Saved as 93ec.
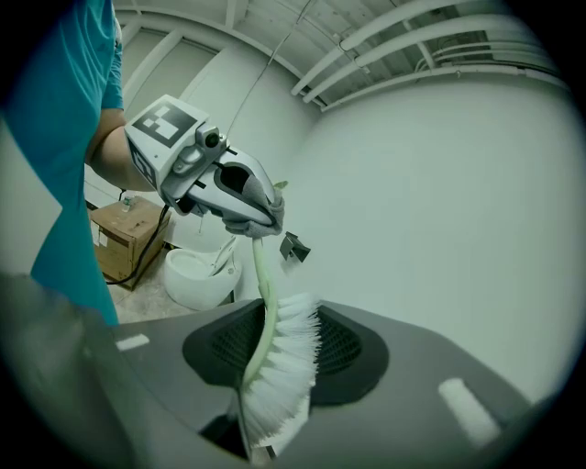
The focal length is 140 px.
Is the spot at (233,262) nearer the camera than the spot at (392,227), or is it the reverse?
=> the spot at (392,227)
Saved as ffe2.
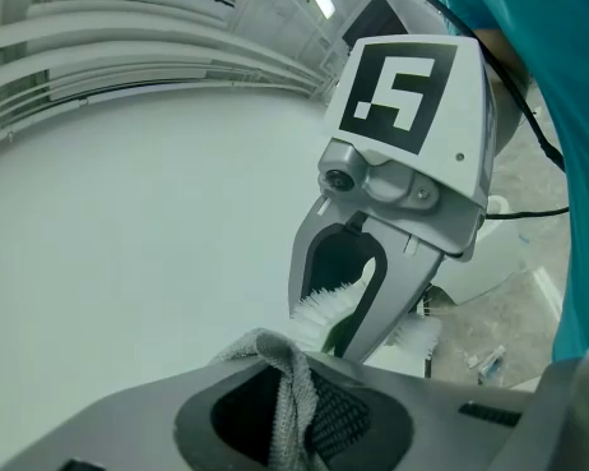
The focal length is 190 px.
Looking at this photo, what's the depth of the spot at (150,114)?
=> 87.5 cm
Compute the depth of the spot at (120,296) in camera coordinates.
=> 39.3 cm
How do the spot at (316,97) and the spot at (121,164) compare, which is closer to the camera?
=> the spot at (121,164)
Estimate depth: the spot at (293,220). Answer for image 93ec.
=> 106.0 cm
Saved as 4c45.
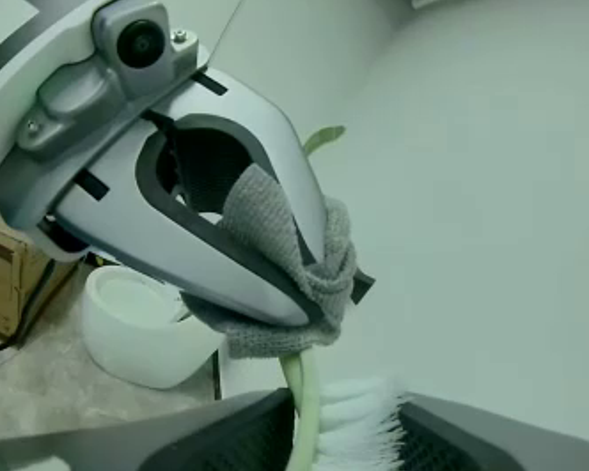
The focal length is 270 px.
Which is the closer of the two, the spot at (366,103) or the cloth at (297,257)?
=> the cloth at (297,257)
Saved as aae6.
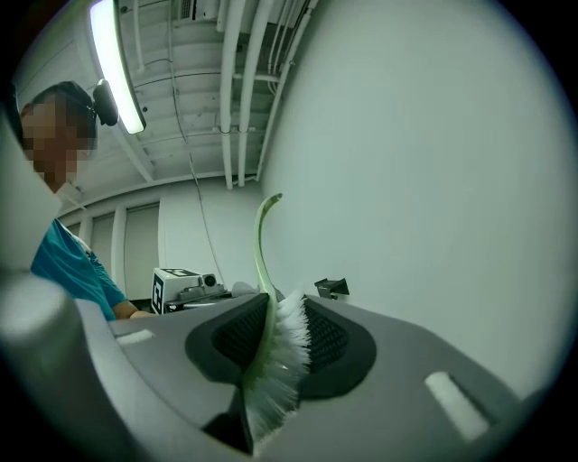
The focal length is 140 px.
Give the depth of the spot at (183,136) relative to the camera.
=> 124.0 cm
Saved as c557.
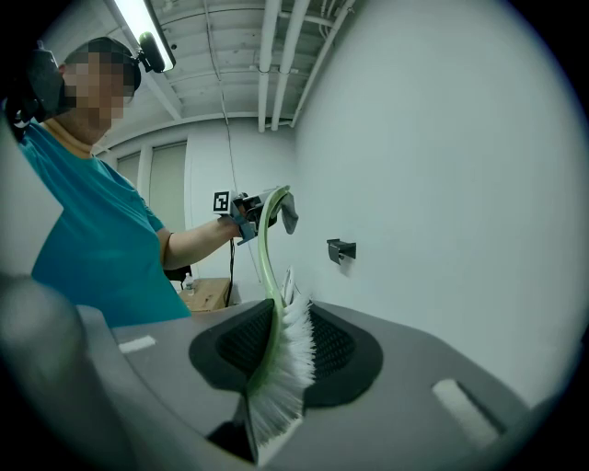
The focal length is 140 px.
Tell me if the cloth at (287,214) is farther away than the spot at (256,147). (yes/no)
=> no
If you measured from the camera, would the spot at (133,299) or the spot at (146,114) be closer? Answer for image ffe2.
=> the spot at (133,299)
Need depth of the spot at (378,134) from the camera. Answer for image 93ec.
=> 67.8 cm
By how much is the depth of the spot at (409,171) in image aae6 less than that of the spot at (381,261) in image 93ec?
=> 14.5 cm
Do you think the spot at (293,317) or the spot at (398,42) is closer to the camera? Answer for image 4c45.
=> the spot at (293,317)
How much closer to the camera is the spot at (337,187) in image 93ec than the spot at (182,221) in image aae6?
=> 78.3 cm
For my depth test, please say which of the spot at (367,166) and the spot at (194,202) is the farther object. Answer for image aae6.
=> the spot at (194,202)
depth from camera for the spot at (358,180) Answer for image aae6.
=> 52.6 cm
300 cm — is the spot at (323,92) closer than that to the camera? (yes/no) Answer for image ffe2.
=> no
